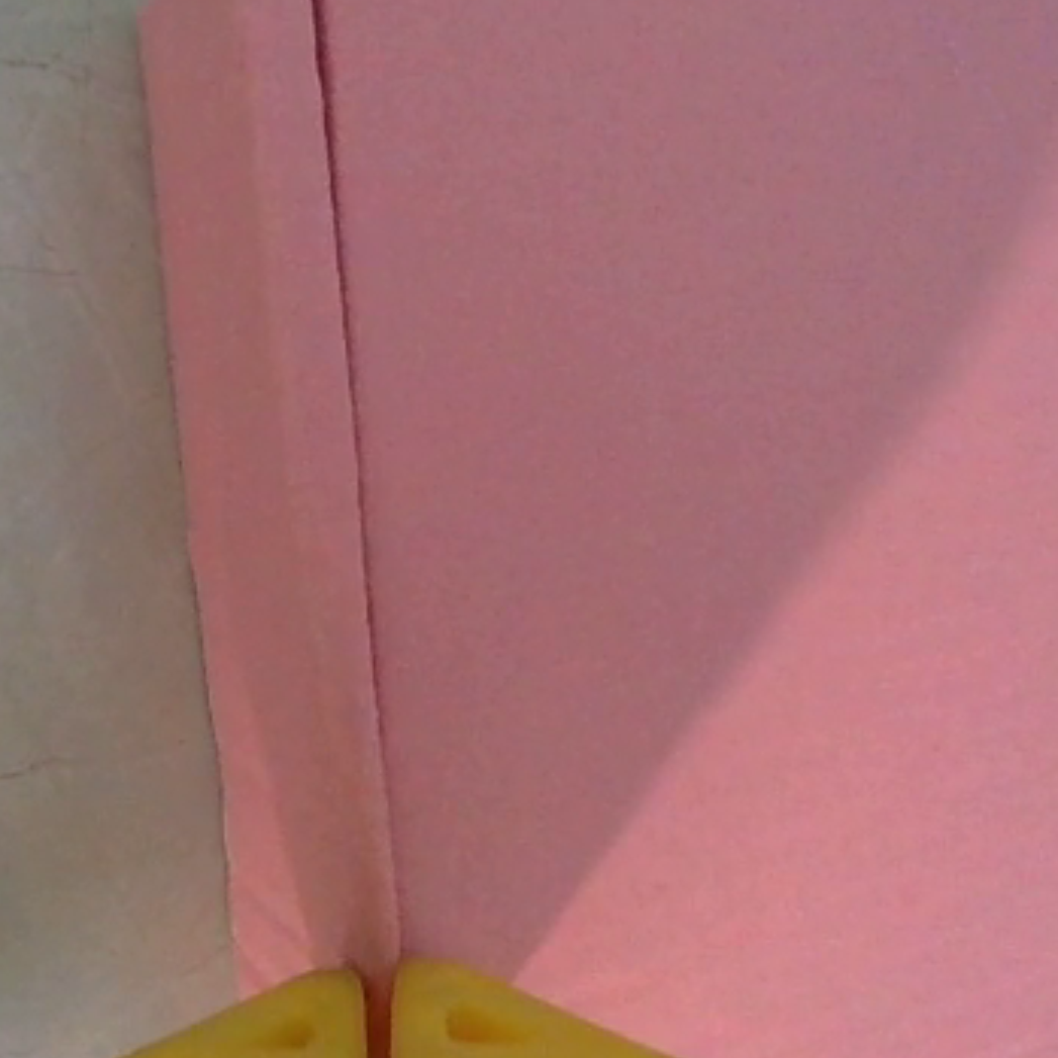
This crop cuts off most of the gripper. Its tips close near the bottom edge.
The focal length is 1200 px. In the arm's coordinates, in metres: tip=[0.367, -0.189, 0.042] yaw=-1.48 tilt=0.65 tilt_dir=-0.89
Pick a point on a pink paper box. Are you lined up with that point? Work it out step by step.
Pink paper box: pixel (765, 347)
Spot straight below the gripper: (253, 944)
Gap right in the picture ≈ 0.047 m
Gap up in the picture ≈ 0.055 m
Picture right, in the arm's axes = (cos(yaw), sin(yaw)) = (cos(-1.48), sin(-1.48)) = (0.091, -0.996)
Picture up, in the arm's axes = (-sin(yaw), cos(yaw)) = (0.996, 0.091)
Move = gap right × picture right + gap up × picture up = 0.047 × (0.091, -0.996) + 0.055 × (0.996, 0.091) = (0.059, -0.042) m
Target = tip + move = (0.367, -0.189) + (0.059, -0.042) = (0.426, -0.231) m
Length of the move = √(0.059² + (-0.042)²) = 0.072 m
Lined up (within 0.02 m)? 0.072 ≥ 0.02, so no
